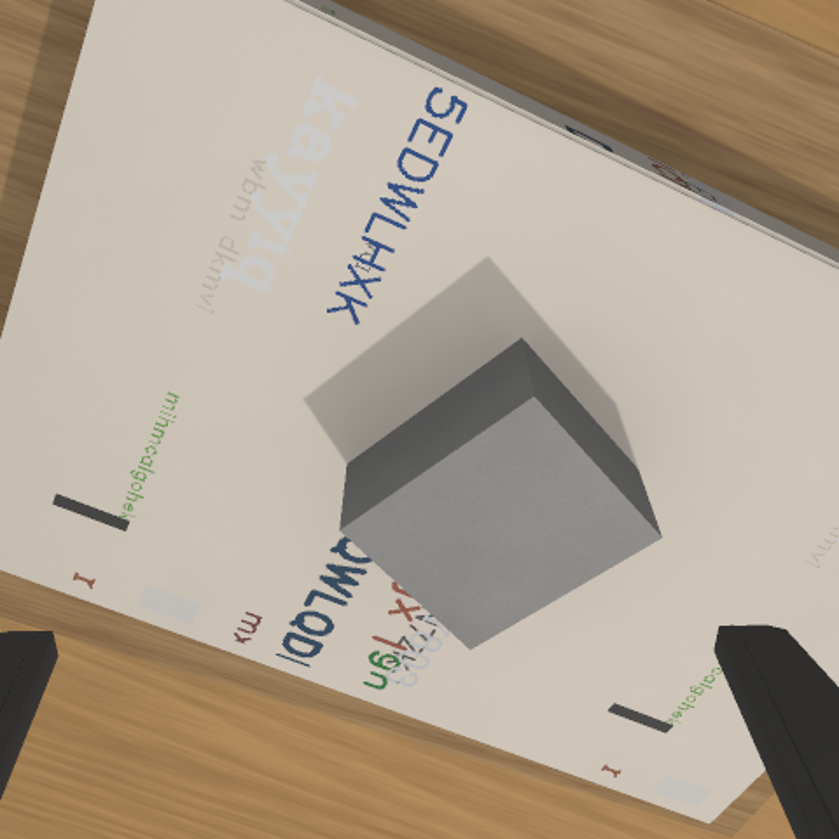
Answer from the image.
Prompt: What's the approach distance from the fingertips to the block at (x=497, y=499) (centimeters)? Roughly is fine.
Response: About 9 centimeters along the axis.

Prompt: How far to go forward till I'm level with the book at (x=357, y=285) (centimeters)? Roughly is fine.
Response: Approx. 11 centimeters.

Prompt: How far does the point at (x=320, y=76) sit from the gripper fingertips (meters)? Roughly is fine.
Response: About 0.12 meters straight-line.

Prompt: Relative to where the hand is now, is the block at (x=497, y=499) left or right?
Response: I'm going with right.

